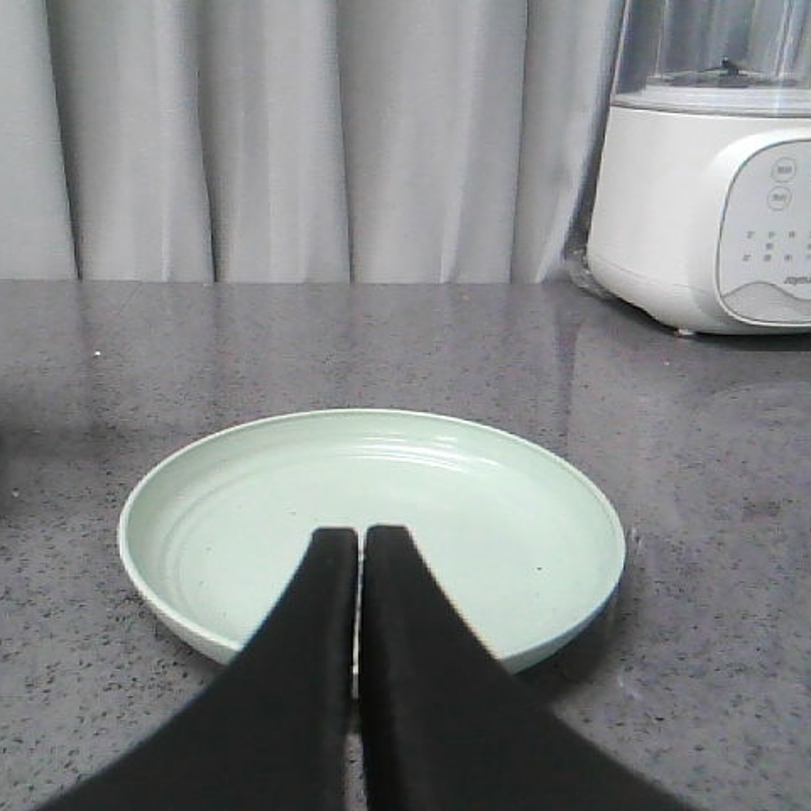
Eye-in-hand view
- Does the pale green plate @ [519, 536] appear on the left or right relative to the tool tip?
- right
- From where this photo was taken, how far away is the pale green plate @ [519, 536] in cm?
- 36.3 cm
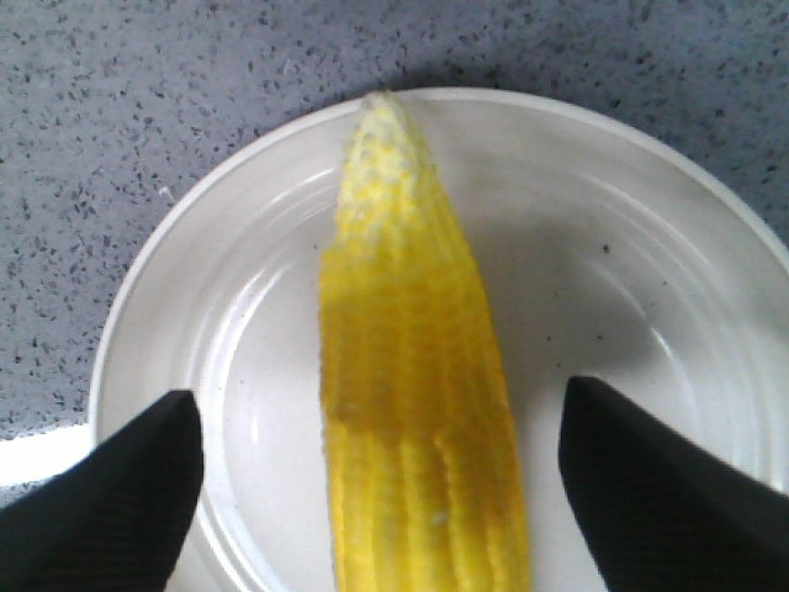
- Does the cream plate @ [631, 274] appear on the left or right relative to the tool tip?
- right
- From where this photo was taken, how far away is the cream plate @ [631, 274] in cm?
- 16.6 cm
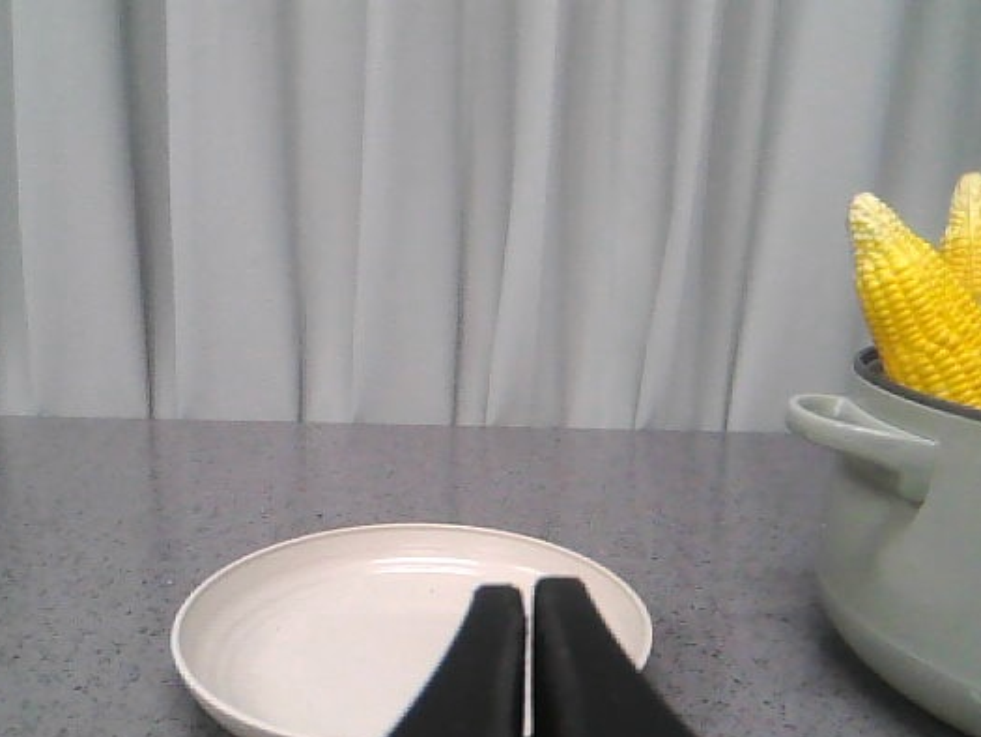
- Does the cream plate @ [314, 636] appear on the left or right relative to the tool tip?
- left
- From where this photo was taken, how far away is the cream plate @ [314, 636] in cm?
- 41.3 cm
